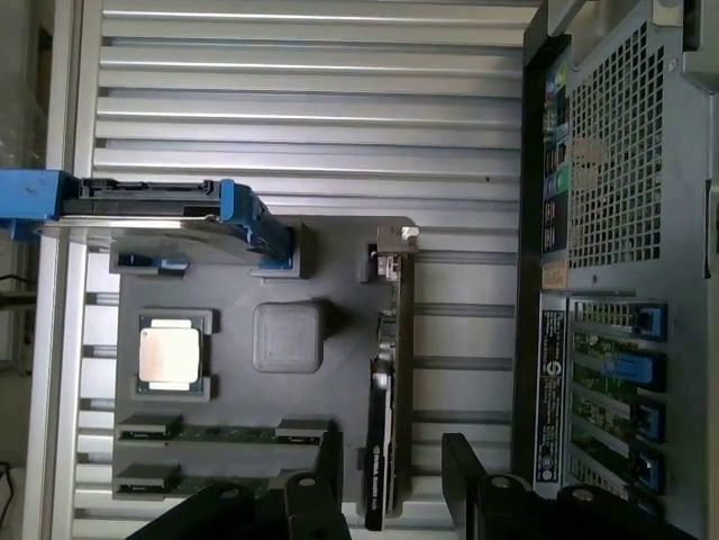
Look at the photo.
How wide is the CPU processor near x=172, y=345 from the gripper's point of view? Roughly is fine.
5 cm
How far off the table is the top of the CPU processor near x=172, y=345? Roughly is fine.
2 cm
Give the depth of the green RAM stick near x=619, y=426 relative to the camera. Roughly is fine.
24 cm
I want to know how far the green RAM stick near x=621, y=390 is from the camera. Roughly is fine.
24 cm
